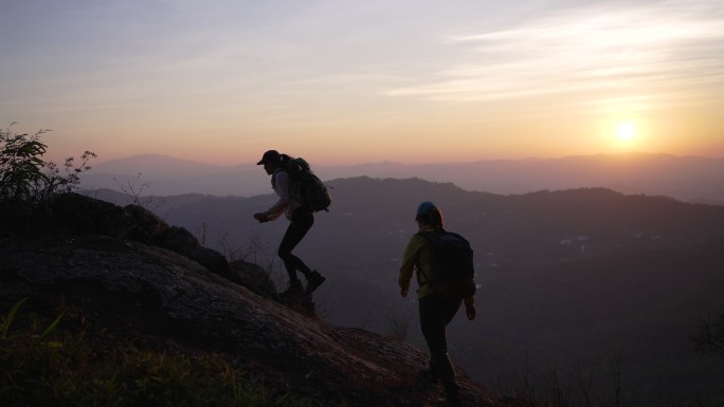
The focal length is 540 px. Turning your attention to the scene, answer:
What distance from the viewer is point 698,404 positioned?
724 cm

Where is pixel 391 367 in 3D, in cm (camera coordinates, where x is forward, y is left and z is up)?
(733, -39, -222)

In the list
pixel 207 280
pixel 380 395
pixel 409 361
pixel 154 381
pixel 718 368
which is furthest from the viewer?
pixel 718 368

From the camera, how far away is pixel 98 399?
3.68 m

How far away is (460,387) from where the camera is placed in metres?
7.11

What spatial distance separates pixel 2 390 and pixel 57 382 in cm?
32

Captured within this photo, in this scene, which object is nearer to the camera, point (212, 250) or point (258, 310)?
point (258, 310)

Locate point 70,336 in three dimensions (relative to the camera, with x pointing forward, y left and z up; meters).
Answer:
(4.39, 2.37, -1.08)

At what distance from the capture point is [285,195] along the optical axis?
7.99 metres

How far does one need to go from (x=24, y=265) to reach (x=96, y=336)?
167 centimetres

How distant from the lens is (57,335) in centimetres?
445

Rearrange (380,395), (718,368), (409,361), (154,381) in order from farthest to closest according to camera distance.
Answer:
(718,368), (409,361), (380,395), (154,381)

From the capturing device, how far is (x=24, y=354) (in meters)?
3.86

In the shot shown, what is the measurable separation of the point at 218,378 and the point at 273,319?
2123 millimetres

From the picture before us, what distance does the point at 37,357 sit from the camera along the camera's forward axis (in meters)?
3.86

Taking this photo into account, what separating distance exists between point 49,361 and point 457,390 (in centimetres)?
418

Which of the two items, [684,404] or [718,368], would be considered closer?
[684,404]

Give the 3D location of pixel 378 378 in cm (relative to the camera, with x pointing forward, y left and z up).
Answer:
(618, -19, -201)

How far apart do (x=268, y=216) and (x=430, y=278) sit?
3.01 meters

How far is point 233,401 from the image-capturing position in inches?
158

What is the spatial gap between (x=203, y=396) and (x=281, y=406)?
24.2 inches

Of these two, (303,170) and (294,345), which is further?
(303,170)

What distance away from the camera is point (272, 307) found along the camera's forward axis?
7.34m
